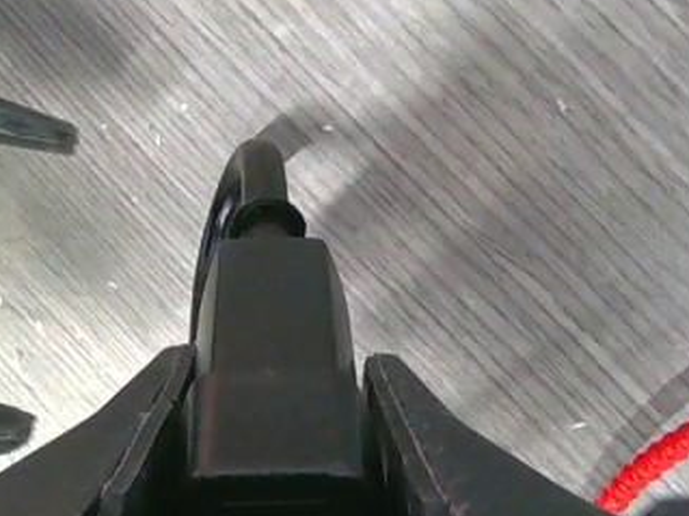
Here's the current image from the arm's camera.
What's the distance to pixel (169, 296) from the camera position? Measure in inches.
That's 7.8 inches.
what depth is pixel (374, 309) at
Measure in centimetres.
That's 18.2 centimetres.
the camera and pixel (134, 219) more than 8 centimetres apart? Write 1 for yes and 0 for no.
1
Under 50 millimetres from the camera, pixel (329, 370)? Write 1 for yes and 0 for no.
0
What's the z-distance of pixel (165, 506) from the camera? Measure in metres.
I'd say 0.109 metres.
